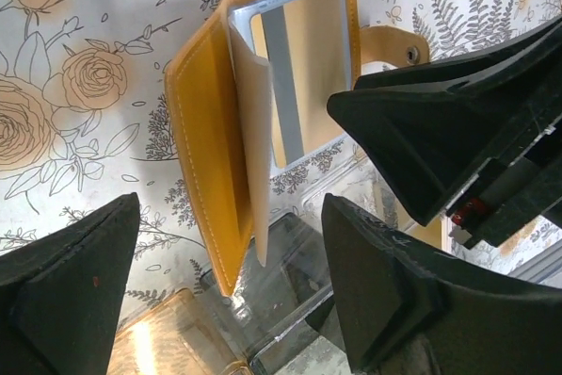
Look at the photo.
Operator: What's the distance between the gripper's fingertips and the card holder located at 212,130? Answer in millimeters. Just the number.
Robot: 28
